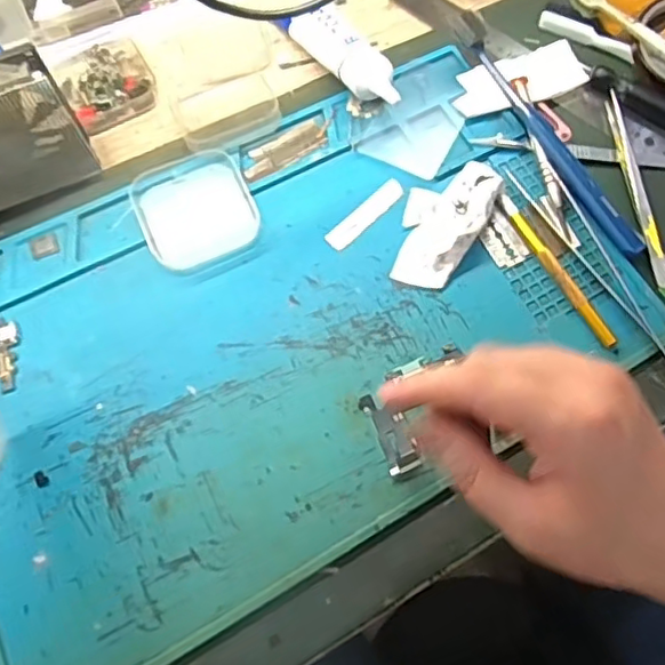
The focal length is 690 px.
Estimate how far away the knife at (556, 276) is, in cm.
40.7
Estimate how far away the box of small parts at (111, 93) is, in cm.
45.5
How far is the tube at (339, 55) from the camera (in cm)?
45.9
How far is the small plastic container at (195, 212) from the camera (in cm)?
41.0
